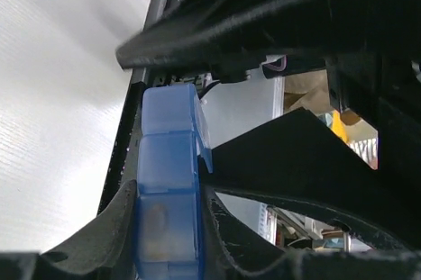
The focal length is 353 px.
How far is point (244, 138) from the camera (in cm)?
18.3
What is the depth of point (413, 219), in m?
0.128
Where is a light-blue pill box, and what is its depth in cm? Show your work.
Location: (168, 227)
Edges: (136, 187), (200, 191)
Size in pixels = sqrt((200 - 136)^2 + (191 - 187)^2) = 64 px
True size: about 2.3 cm
Depth = focal length * true size / size in pixels = 353 * 2.3 / 64 = 12.7 cm
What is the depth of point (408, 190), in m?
0.134
